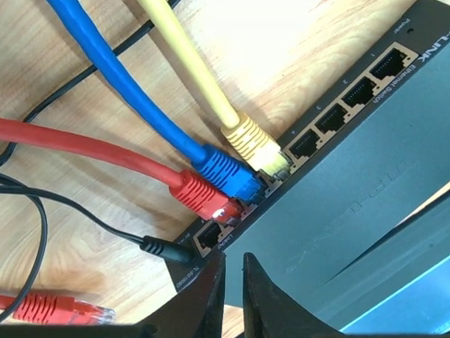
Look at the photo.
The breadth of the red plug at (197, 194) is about 0.5 inches.
